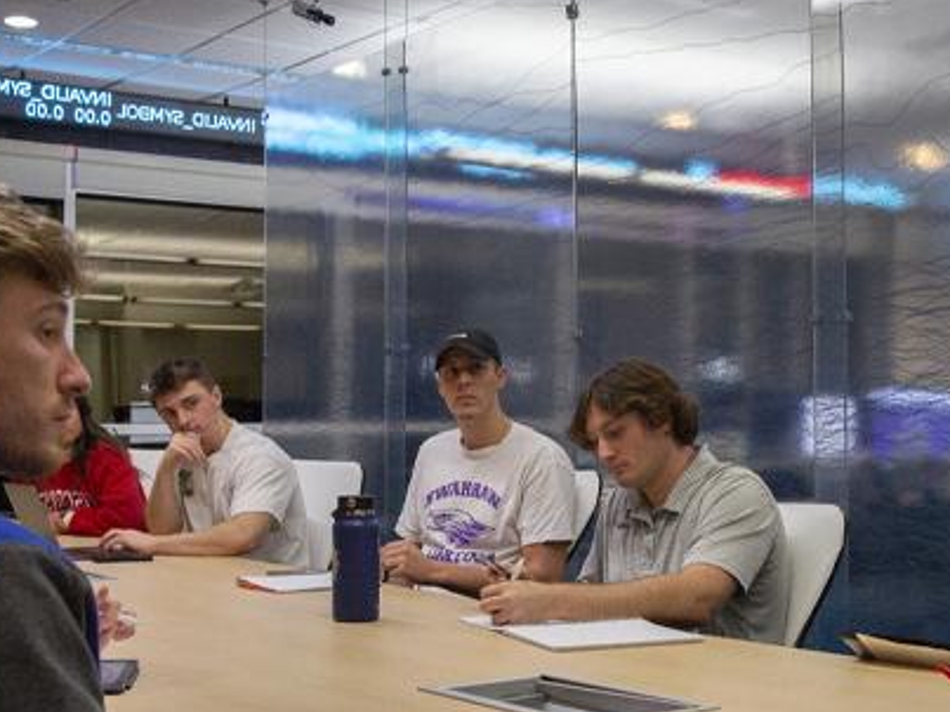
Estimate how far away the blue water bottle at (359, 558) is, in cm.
277.9
